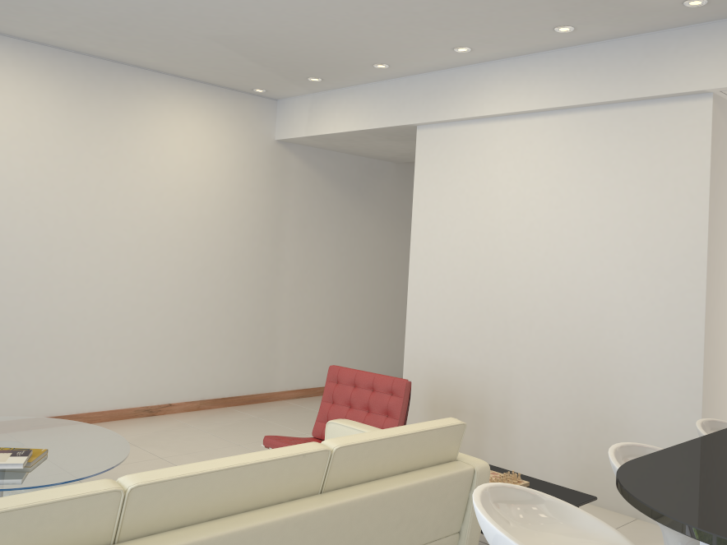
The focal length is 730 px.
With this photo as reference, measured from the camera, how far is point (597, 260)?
16.7 ft

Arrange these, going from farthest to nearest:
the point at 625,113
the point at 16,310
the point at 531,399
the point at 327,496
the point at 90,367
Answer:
the point at 90,367 > the point at 16,310 > the point at 531,399 > the point at 625,113 > the point at 327,496

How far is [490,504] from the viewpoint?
1968 mm

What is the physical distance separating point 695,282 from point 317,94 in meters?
4.05

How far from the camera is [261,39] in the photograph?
541cm

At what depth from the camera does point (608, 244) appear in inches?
198

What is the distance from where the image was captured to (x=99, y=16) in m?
5.09

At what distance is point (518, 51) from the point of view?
5.34 m

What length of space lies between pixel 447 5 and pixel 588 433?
304 cm

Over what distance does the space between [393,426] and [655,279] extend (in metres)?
1.96

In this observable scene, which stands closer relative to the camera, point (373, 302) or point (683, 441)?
point (683, 441)

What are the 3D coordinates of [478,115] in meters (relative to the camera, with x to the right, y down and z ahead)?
(0.92, -1.25, 5.73)

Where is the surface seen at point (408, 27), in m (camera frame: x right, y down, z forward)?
(0.31, -1.69, 4.93)

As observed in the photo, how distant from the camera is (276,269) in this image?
7.75 meters

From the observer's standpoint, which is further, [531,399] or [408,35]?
[531,399]

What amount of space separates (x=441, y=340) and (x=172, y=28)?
3.24 m

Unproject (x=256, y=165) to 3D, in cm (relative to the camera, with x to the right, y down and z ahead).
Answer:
(-111, -111, 748)

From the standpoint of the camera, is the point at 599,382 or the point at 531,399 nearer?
the point at 599,382

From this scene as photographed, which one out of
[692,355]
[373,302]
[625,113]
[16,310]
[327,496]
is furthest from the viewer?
[373,302]

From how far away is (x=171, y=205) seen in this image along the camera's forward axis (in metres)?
6.83

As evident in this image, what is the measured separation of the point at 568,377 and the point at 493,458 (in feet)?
3.04

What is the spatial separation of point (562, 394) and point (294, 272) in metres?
3.53

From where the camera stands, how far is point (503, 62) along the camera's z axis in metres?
5.56
